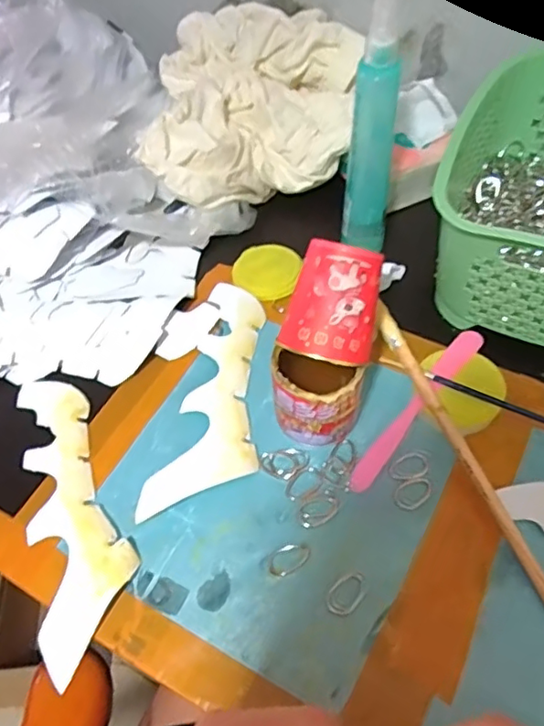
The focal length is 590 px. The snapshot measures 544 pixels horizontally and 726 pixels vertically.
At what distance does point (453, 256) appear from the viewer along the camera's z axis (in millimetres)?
451

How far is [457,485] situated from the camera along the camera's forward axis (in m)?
0.42

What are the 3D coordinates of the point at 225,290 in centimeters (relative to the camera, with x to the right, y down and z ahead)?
(-4.2, -6.5, 53.2)

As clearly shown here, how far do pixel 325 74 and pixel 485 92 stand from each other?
0.19 meters

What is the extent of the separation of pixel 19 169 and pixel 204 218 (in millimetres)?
157

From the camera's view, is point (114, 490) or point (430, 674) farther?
point (114, 490)

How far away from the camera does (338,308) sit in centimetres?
38.3

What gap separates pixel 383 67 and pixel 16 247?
33.9 centimetres

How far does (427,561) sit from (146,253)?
0.38 metres

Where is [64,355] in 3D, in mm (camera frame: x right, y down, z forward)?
(-178, -6, 504)

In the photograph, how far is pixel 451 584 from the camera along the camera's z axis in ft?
1.27

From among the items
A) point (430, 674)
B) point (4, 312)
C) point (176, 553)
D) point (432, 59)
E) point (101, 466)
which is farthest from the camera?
point (432, 59)

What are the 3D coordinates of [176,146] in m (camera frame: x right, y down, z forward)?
(-0.086, -0.195, 0.530)

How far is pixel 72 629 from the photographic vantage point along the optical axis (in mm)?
379

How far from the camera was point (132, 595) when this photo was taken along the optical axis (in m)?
0.39

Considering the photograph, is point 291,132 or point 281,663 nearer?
point 281,663

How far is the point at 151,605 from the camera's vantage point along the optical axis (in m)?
0.39

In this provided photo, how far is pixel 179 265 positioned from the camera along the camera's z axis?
553 mm

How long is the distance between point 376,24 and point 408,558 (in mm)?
358

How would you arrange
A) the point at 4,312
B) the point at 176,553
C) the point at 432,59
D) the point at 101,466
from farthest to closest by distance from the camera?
the point at 432,59 > the point at 4,312 > the point at 101,466 > the point at 176,553

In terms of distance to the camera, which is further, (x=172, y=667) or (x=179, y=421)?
(x=179, y=421)

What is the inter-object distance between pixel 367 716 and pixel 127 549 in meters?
0.18

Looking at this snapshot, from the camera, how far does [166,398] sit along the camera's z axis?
0.48 m
